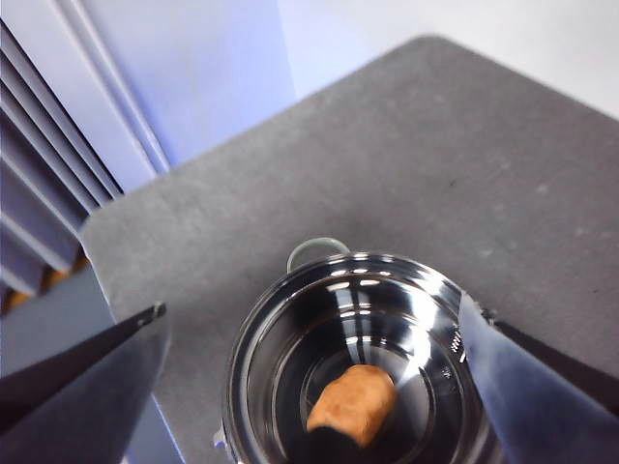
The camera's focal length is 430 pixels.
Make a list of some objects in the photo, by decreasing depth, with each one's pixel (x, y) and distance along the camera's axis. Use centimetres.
stainless steel pot: [336, 308], 46.8 cm
orange bread roll: [356, 403], 38.0 cm

